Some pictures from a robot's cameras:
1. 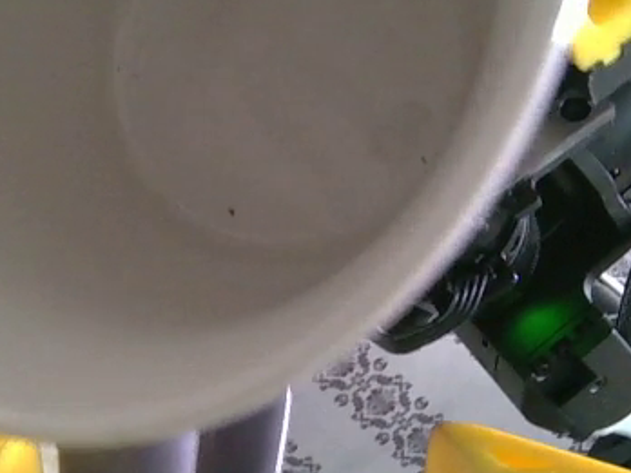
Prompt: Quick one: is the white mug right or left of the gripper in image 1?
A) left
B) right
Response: A)

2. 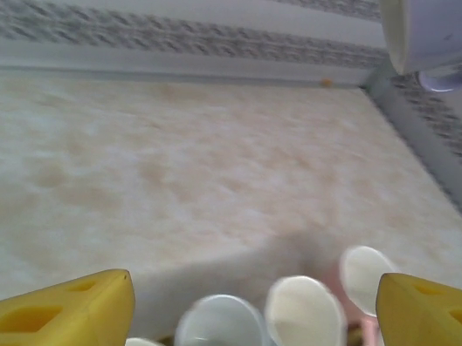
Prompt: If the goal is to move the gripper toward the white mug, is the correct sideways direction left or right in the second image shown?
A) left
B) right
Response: B)

